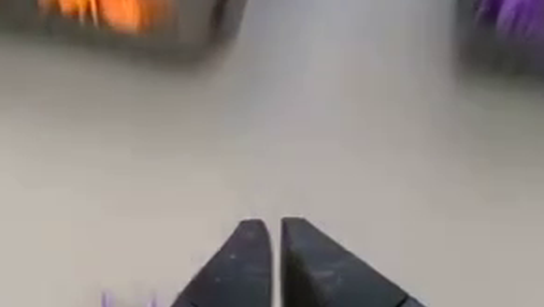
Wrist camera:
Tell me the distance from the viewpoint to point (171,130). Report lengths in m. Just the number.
0.211
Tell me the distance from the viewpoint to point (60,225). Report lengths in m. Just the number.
0.201
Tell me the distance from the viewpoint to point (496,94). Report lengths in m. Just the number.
0.218
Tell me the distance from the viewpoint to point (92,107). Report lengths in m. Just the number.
0.213
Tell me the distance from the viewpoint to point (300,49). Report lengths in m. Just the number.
0.221
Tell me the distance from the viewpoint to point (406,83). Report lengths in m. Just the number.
0.218
